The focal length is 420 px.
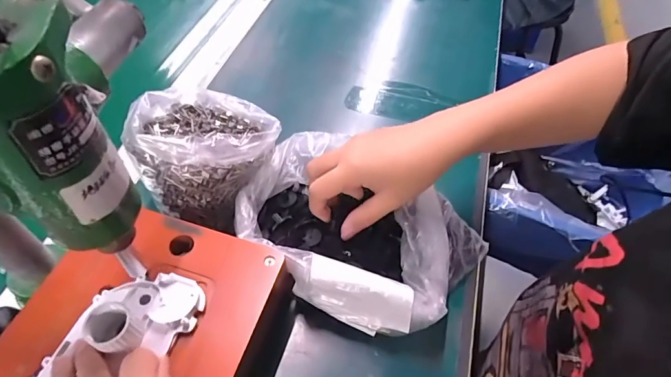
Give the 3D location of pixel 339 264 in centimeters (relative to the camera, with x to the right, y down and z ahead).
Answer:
(0.3, 5.8, 31.7)

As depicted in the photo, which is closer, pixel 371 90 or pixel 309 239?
pixel 309 239

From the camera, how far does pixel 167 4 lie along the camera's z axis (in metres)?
0.66

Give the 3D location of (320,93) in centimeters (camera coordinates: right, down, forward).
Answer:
(-1.9, -11.7, 51.8)

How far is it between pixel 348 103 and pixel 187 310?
1.038 ft

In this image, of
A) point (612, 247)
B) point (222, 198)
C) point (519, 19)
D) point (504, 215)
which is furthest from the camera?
point (519, 19)

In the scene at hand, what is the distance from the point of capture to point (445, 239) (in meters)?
0.37

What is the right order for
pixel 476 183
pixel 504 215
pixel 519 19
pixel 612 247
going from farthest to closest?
pixel 519 19
pixel 504 215
pixel 476 183
pixel 612 247

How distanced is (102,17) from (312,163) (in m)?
0.19

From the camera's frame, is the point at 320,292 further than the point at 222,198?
No

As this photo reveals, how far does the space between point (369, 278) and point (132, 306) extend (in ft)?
0.54

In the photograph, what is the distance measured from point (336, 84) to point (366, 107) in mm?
53

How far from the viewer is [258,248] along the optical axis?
314 mm

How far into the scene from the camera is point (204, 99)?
1.225 ft

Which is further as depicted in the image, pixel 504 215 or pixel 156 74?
pixel 156 74

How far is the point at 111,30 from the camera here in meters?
0.21

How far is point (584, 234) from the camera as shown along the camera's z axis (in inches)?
22.93

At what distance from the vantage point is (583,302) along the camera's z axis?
0.26m

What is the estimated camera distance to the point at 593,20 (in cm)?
165.4

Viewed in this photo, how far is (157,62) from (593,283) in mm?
671

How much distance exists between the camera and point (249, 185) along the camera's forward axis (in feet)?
1.19

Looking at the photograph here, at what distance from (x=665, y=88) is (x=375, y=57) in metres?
0.34

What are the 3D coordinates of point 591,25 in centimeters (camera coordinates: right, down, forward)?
(102.5, -65.3, 167.7)
